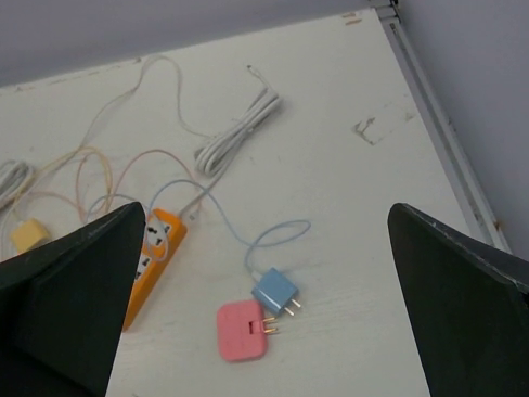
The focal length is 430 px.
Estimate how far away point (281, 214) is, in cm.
59.2
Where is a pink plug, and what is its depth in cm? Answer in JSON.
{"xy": [242, 332], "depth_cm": 50.6}
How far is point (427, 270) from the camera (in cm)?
11.1
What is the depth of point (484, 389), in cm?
8.3
